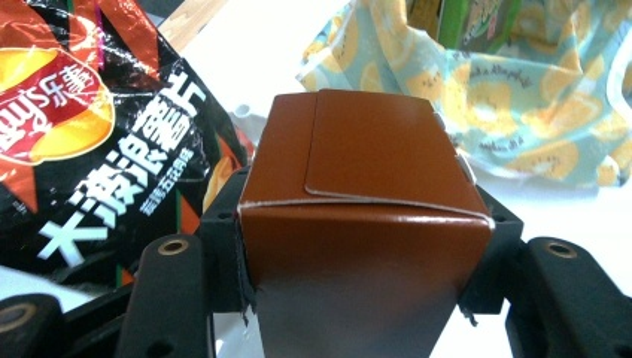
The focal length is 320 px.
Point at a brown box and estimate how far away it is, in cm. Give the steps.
Position in the image: (367, 223)
Edges: (242, 223), (492, 223)
Span in pixels = 492 − 242 = 250 px
Actual span ≈ 5.1 cm
Distance from the camera = focal length × actual span ÷ span in pixels = 320 × 5.1 ÷ 250 = 6.5 cm
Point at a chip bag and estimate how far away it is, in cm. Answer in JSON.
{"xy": [121, 148], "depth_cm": 15.6}
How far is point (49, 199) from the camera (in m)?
0.14
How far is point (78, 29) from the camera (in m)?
0.16
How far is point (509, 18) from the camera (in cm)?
29.8
